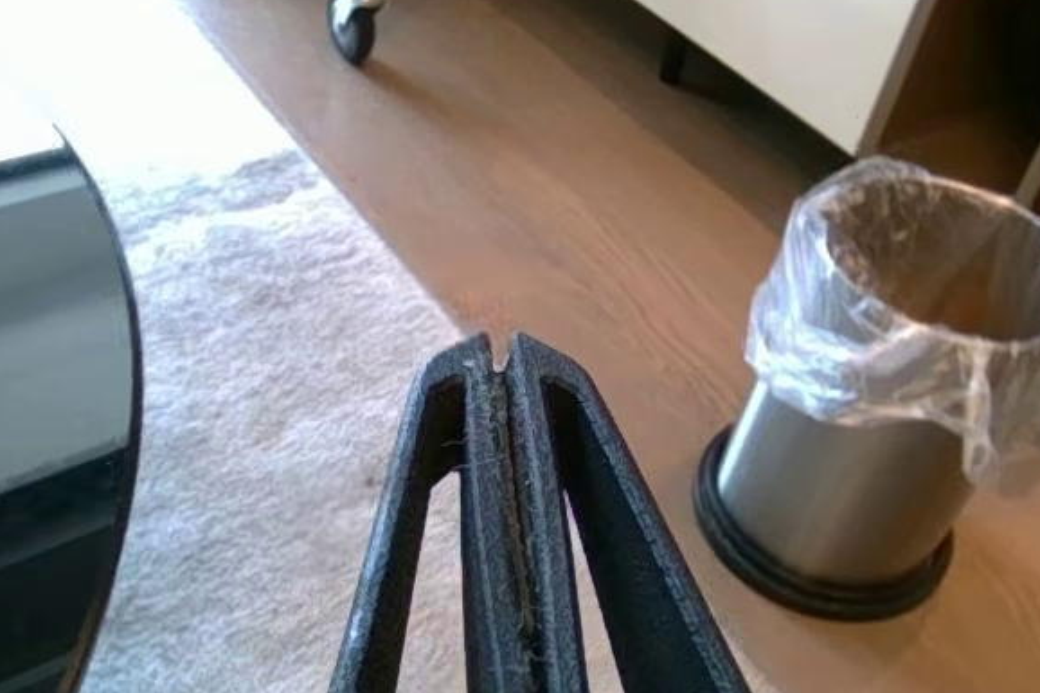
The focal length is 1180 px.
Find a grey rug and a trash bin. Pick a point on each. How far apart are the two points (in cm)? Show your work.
Grey rug: at (297, 328), depth ≈ 118.9 cm
Trash bin: at (824, 486), depth ≈ 92.6 cm
Gap across the image ≈ 46.2 cm
Depth gap = 118.9 - 92.6 = 26.3 cm
Total distance = √(gap across the image² + depth gap²) = √(46.2² + 26.3²) = 53.2 cm
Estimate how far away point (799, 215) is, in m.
0.860
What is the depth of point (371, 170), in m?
1.399
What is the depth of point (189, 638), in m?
0.938
